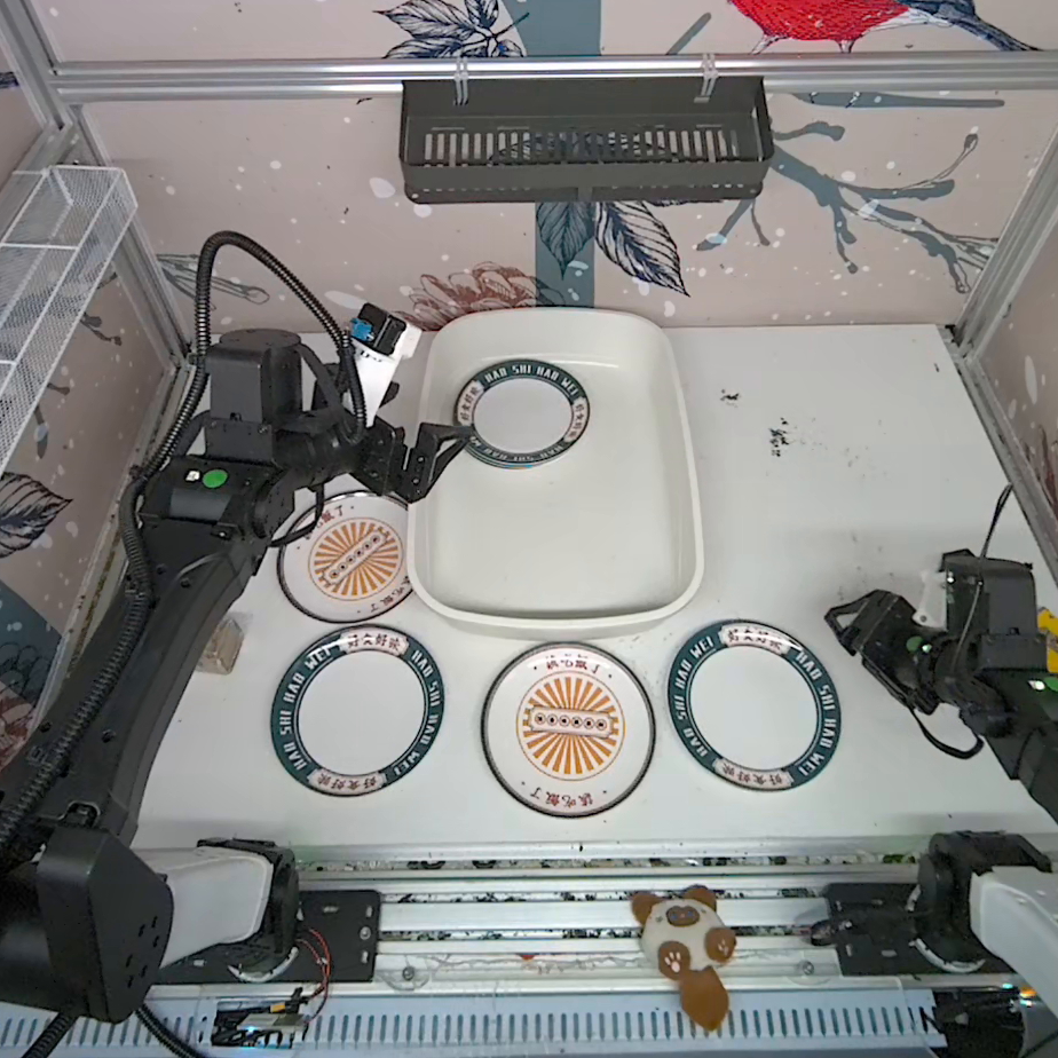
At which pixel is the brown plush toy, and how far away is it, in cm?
(685, 933), 72.0 cm
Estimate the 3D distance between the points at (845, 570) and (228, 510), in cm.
74.1
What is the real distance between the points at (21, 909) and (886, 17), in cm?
107.5
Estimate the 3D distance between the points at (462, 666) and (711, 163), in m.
0.625
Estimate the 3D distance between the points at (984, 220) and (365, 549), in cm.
92.3
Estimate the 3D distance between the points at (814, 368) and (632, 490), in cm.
35.5
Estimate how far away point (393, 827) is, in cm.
82.2
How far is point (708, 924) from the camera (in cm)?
73.0
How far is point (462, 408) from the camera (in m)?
1.116
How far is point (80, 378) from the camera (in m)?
1.012
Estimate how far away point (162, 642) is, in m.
0.470
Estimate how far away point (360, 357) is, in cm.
65.6
